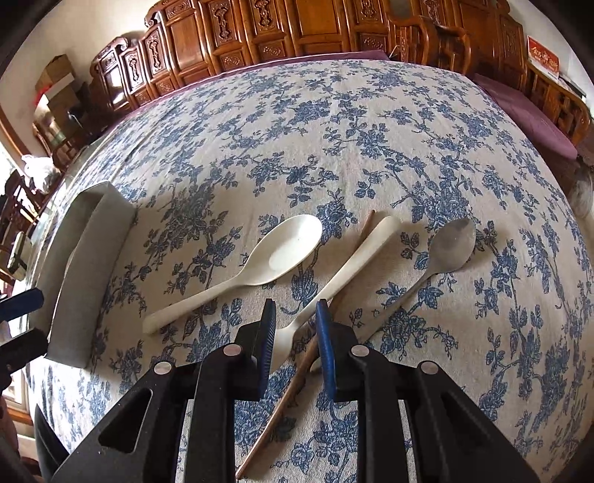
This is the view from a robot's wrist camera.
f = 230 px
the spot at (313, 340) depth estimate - 12.6 cm
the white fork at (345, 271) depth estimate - 13.8 cm
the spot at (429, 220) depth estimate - 15.0 cm
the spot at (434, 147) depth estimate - 18.8 cm
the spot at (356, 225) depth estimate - 16.0 cm
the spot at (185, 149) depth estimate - 27.0 cm
